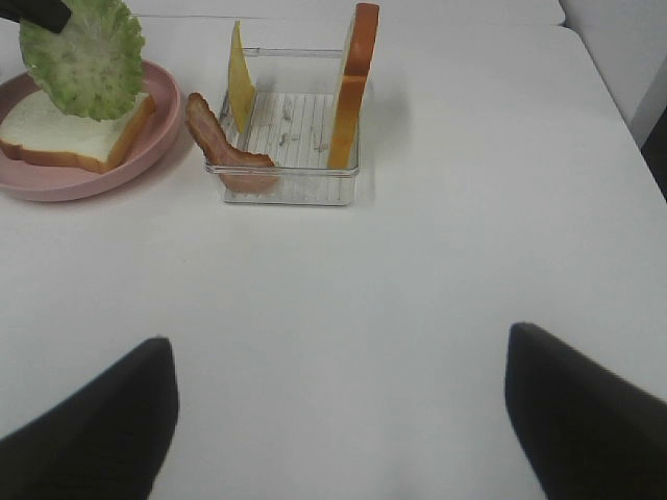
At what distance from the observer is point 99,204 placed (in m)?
0.478

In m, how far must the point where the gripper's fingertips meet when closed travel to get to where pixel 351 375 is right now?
0.259

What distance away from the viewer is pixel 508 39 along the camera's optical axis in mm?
655

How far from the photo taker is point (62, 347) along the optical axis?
1.266 feet

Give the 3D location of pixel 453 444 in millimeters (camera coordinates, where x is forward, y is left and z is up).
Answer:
(339, -78, -138)

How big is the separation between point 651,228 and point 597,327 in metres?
0.125

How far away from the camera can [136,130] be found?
52.5 centimetres

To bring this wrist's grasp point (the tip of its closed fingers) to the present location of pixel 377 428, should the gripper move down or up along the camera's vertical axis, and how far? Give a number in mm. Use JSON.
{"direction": "down", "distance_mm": 99}

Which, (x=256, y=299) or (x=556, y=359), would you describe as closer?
(x=556, y=359)

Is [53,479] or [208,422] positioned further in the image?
[208,422]

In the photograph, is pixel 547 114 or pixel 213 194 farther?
pixel 547 114

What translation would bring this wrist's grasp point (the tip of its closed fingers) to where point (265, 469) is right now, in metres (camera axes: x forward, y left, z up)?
(0.210, 0.043, -0.119)

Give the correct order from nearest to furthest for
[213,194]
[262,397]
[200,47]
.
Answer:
[262,397] < [213,194] < [200,47]

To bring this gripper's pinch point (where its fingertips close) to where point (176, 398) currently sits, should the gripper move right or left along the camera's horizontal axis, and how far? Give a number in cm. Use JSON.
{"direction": "left", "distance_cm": 3.6}

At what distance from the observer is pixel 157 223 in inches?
18.25

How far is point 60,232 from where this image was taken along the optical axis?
1.498 ft

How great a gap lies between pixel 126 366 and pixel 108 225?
15.57 inches

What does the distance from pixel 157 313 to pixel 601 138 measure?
0.456 meters

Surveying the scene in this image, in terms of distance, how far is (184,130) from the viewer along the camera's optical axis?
54.6 centimetres

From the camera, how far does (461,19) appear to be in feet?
2.248

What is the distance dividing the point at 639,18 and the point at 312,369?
472 millimetres

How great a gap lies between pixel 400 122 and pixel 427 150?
5.1 centimetres

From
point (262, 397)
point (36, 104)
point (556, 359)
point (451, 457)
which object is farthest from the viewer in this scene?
point (36, 104)

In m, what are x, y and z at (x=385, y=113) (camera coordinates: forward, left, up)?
(0.564, -0.056, 0.128)

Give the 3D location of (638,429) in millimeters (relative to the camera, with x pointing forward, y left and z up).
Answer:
(75, -43, -28)

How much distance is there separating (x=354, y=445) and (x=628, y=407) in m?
0.282

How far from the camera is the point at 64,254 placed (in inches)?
17.38
